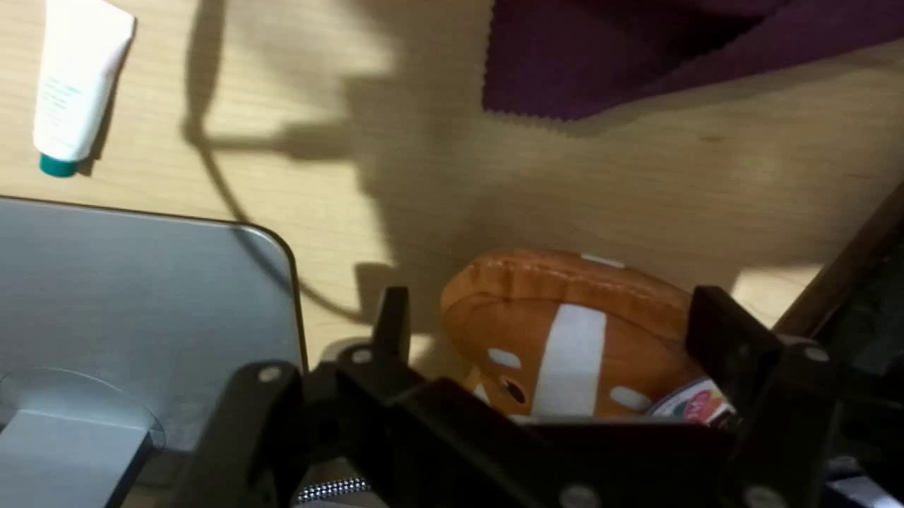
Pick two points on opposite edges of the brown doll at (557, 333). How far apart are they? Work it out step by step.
True size ≈ 8.3 cm
Endpoints: (447, 335), (685, 332)
Size in pixels = sqrt((685 - 447)^2 + (335 - 332)^2) = 238 px
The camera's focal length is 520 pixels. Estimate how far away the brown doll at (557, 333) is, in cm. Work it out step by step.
Distance = focal length * true size / size in pixels = 520 * 8.3 / 238 = 18.1 cm
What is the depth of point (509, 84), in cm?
17.0
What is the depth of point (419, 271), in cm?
22.3
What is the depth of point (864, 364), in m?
0.200
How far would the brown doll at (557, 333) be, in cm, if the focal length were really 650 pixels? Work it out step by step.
Distance = focal length * true size / size in pixels = 650 * 8.3 / 238 = 22.7 cm
